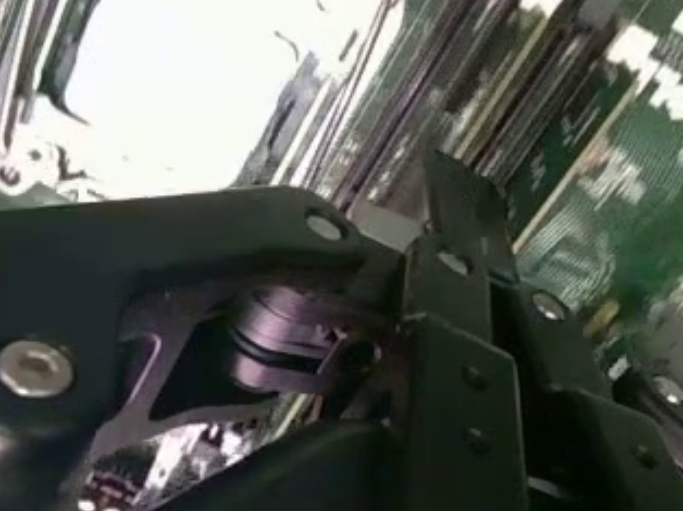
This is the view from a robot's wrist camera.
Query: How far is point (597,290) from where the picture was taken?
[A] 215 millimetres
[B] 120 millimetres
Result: A
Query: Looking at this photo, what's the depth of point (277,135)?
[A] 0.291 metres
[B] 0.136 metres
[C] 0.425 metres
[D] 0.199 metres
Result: D
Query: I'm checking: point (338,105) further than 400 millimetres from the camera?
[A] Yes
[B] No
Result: B
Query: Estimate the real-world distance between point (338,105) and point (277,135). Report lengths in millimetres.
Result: 16 millimetres.
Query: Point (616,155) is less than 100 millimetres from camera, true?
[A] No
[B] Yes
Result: A
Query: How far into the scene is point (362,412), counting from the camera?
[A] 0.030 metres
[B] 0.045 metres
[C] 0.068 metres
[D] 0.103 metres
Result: D
